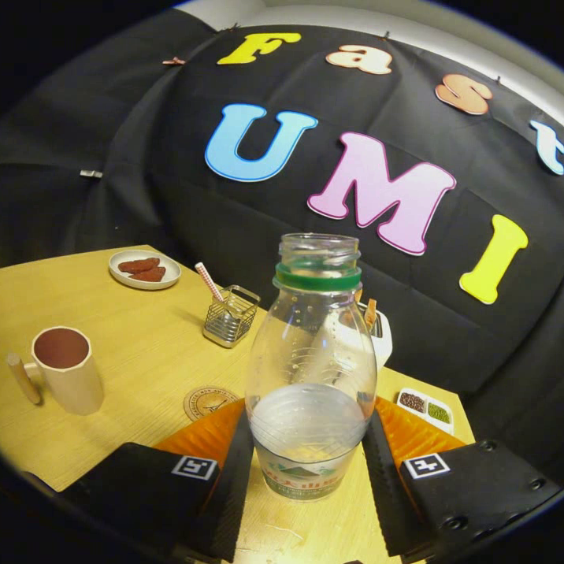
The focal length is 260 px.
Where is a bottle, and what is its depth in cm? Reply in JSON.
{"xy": [313, 365], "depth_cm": 9.3}
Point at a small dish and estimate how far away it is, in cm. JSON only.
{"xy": [131, 254], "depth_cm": 61.7}
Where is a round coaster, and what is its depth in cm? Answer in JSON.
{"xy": [207, 398], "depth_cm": 33.0}
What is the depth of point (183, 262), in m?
0.80
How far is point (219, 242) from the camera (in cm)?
73.9
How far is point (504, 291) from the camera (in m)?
0.62
